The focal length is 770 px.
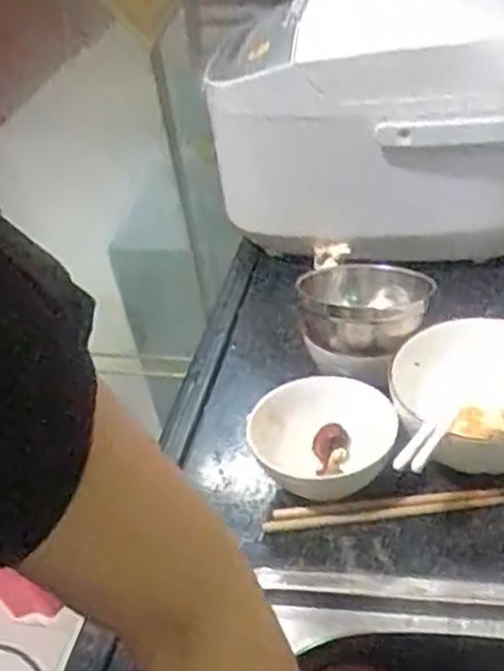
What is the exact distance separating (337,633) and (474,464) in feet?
0.530

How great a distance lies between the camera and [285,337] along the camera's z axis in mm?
756

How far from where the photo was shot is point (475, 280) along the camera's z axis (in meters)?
0.789

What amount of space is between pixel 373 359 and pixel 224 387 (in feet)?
0.489

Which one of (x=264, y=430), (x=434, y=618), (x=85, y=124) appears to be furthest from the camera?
(x=85, y=124)

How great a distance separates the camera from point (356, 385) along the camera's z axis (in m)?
0.592

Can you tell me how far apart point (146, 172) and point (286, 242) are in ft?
2.265

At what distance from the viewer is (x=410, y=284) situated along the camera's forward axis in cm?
67.0

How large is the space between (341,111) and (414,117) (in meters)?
0.062

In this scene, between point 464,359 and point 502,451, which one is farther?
point 464,359

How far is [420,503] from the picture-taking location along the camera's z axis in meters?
0.562

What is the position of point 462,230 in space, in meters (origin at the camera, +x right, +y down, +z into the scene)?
(0.205, -0.101, 0.771)

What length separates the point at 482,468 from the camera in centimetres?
55.1

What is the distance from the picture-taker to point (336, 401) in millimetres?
593

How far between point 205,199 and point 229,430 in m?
0.785

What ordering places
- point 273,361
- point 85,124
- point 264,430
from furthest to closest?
point 85,124 > point 273,361 > point 264,430

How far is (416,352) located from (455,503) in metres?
0.134

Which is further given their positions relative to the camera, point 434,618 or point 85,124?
point 85,124

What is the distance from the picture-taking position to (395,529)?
55.1cm

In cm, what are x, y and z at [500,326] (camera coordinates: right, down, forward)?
(19.8, -0.8, 61.0)

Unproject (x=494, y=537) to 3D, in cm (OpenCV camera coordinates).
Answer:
(17.7, 14.6, 53.4)

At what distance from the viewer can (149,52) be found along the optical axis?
1.322 m

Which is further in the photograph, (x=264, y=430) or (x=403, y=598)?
(x=264, y=430)
